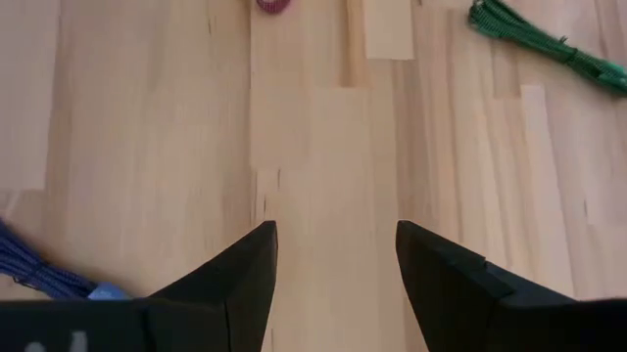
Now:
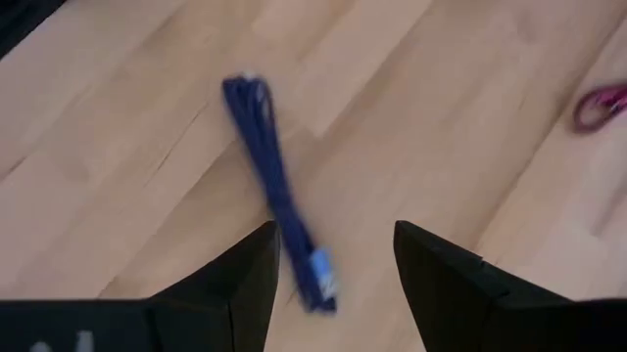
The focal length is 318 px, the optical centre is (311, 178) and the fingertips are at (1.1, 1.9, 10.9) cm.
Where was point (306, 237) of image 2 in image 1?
[80, 281]
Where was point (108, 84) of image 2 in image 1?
out of view
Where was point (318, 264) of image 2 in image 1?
[100, 298]
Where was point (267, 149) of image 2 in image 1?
out of view
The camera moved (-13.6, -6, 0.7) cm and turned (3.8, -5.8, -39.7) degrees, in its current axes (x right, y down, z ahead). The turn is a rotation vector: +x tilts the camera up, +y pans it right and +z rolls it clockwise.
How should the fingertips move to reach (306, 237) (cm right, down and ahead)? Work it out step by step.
Same point in image 1: (80, 281)
Lens distortion: small
With the camera's turn undone = (80, 281) rotated by (-3.8, 5.8, 39.7) degrees = (105, 143)
Disparity in x = 105 − 306 = -201 px
Pixels from centre = 105 − 311 = -206 px
Depth = (focal length × move right − pixels from centre × move ahead) ÷ disparity = (318 × (-13.6) − (-206) × 0.7) ÷ (-201) = (-4324.8 − (-144.2)) ÷ (-201) = -4180.6 ÷ (-201) = 20.8 cm
Right of the camera = (x − centre x) × depth ÷ focal length = (306 − 311) × 20.8 ÷ 318 = -0.3 cm
Down from the camera = (y − centre y) × depth ÷ focal length = (237 − 178) × 20.8 ÷ 318 = 3.9 cm
Offset = (right, down, depth) − fingertips = (-0.3, 3.9, 20.8) − (1.1, 1.9, 10.9) = (-1.4, 2.0, 9.9) cm
Between the fingers? no
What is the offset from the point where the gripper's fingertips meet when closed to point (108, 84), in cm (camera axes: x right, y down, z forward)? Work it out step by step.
Same point in image 1: out of view, so can't triangulate
Estimated depth ≈ 21.0 cm
Right of the camera = (x − centre x) × depth ÷ focal length = (108 − 311) × 21.0 ÷ 318 = -13.4 cm
Down from the camera = (y − centre y) × depth ÷ focal length = (84 − 178) × 21.0 ÷ 318 = -6.2 cm
Offset = (right, down, depth) − fingertips = (-13.4, -6.2, 21.0) − (1.1, 1.9, 10.9) = (-14.5, -8.1, 10.1) cm
Between the fingers? no
